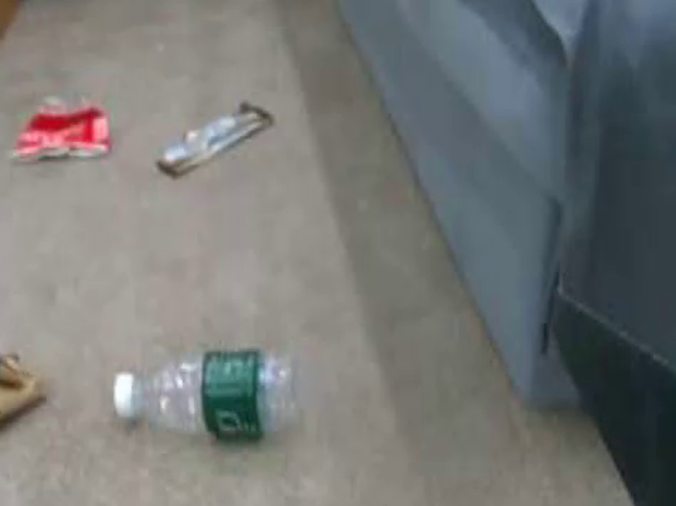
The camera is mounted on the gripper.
How far do you reckon pixel (211,254) is from the bottle at (209,396)? Use inches. Answer in JSON. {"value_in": 11.1}
How far do you reckon pixel (36,112) is from pixel (370,339)? Use inches. Answer in JSON. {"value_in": 32.3}
How far do you reckon pixel (213,498) is from pixel (148,340)? Use inches. Answer in JSON. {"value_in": 8.3}
How far do you reckon pixel (223,102) is from pixel (442,138)? Use inches. Answer in JSON. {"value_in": 21.2}
What's the camera depth reading for pixel (148,340)? Use inches. Answer in JSON. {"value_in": 30.5}
